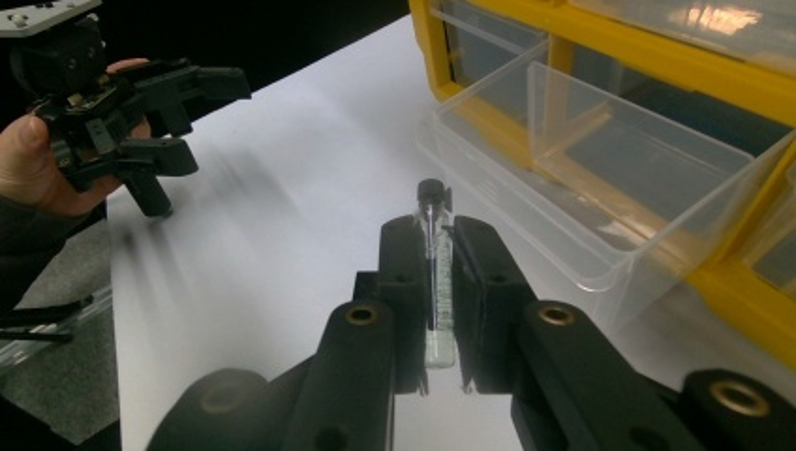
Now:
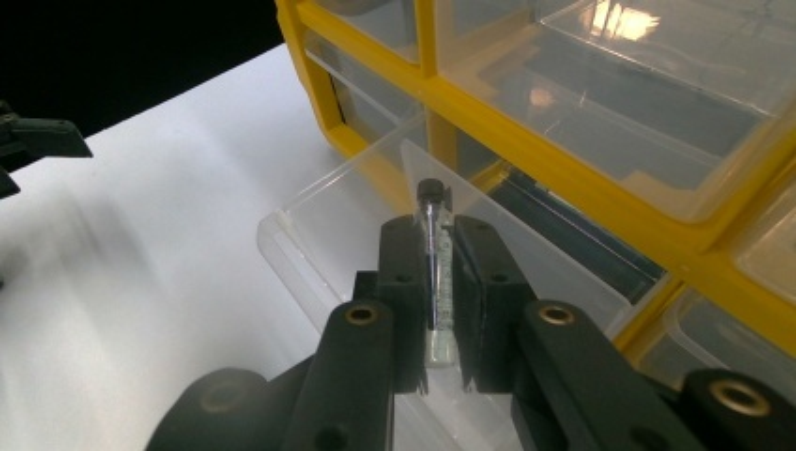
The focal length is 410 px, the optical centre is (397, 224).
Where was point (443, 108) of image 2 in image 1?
[571, 30]
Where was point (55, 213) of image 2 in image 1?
[206, 160]
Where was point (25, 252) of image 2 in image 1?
[186, 188]
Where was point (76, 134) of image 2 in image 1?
[243, 78]
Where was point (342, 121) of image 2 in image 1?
[452, 79]
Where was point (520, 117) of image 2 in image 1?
[647, 23]
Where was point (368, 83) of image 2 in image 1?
[493, 27]
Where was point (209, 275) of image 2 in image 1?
[338, 204]
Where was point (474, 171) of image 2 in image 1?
[581, 109]
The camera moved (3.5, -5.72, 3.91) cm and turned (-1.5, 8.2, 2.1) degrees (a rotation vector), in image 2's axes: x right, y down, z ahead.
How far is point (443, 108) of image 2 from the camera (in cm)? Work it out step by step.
Match in image 1: (571, 30)
Lens distortion: small
Corrected for the turn = (571, 30) rotated by (1.5, -8.2, -2.1) degrees = (500, 21)
Shift in y = 21 - 108 = -87 px
Pixels from centre = 21 - 224 = -203 px
Depth = (focal length * move down - pixels from centre * move ahead) / shift = (410 * (-5.72) - (-203) * 3.91) / (-87) = (-2345.2 - (-793.73)) / (-87) = -1551.47 / (-87) = 17.8 cm
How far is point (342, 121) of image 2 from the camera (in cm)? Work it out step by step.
Match in image 1: (452, 79)
Lens distortion: small
Corrected for the turn = (452, 79) rotated by (1.5, -8.2, -2.1) degrees = (388, 67)
Shift in y = 67 - 121 = -54 px
Pixels from centre = 67 - 224 = -157 px
Depth = (focal length * move down - pixels from centre * move ahead) / shift = (410 * (-5.72) - (-157) * 3.91) / (-54) = (-2345.2 - (-613.87)) / (-54) = -1731.33 / (-54) = 32.1 cm
